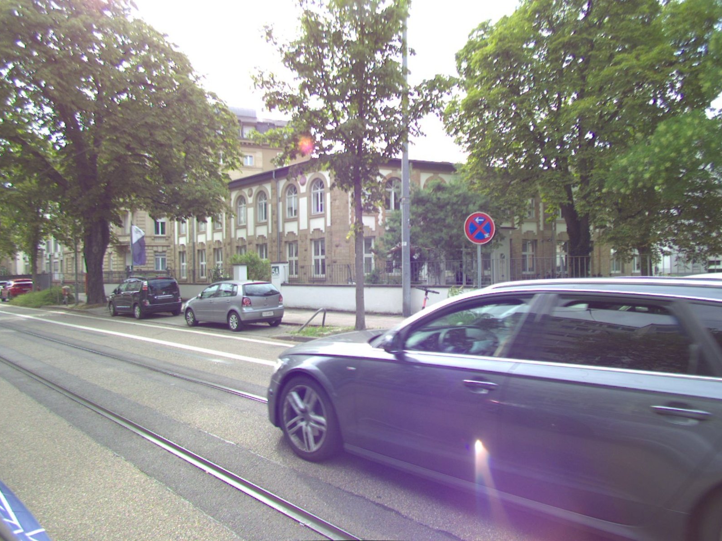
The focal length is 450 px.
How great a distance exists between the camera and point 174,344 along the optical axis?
33.7ft

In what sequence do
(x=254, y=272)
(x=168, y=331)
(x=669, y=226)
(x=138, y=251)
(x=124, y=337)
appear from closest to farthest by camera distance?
1. (x=124, y=337)
2. (x=168, y=331)
3. (x=669, y=226)
4. (x=254, y=272)
5. (x=138, y=251)

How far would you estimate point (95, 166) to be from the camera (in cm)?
2332

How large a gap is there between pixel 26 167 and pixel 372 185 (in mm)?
21292

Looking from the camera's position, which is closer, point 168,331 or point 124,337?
point 124,337

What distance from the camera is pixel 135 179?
1904 cm

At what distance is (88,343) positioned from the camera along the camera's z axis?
34.3ft

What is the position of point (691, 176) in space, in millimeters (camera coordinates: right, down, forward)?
(10504, -2912, 14456)

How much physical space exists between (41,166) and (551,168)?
81.0 ft

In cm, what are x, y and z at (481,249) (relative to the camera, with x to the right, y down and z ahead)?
(514, -87, 1938)

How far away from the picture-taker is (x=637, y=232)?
17127mm

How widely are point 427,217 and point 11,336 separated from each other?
1556cm

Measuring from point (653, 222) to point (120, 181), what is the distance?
2220 cm

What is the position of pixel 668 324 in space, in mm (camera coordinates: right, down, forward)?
(1620, 278, 2391)

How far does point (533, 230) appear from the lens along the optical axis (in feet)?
99.5

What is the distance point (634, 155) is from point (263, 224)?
2159 cm

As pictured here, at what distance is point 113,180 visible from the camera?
20244 millimetres

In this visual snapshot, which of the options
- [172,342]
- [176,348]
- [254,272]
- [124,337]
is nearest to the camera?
[176,348]

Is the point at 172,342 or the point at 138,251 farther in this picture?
the point at 138,251

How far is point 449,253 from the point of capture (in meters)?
20.1

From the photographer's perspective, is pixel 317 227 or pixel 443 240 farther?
pixel 317 227

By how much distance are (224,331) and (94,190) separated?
12845 mm

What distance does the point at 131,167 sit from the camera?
70.4 feet
